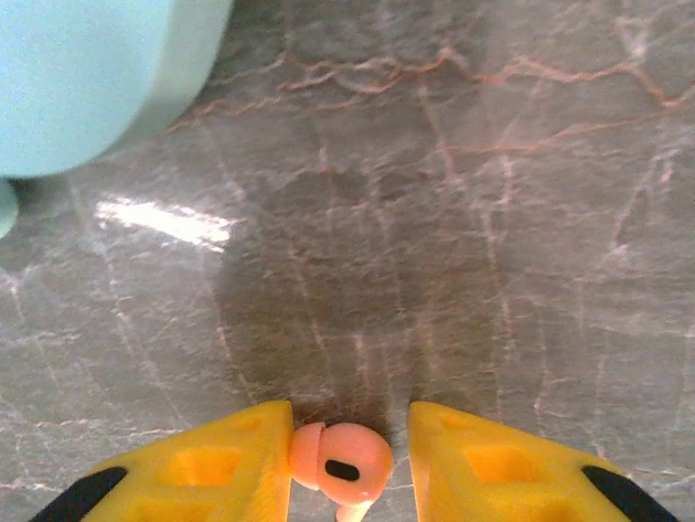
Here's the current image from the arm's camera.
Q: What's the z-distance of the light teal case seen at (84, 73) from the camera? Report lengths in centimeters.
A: Somewhere near 4.2 cm.
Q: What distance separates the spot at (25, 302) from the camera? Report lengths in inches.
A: It's about 3.3 in away.
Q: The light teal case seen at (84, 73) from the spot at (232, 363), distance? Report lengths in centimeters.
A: approx 6.1 cm
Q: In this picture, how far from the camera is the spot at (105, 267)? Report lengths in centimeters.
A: It's 7.9 cm away.
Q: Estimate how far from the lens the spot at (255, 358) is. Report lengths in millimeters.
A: Around 87 mm.
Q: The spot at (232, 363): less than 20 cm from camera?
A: yes
